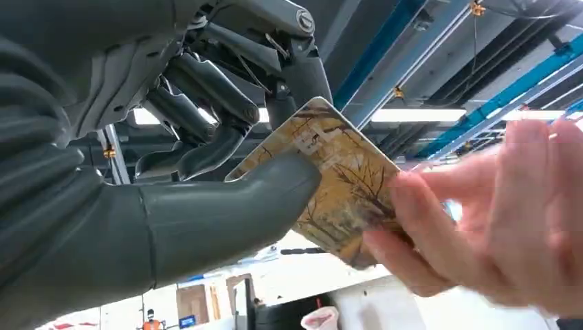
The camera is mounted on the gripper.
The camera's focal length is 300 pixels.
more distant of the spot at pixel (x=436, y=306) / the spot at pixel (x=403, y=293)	spot at pixel (x=403, y=293)
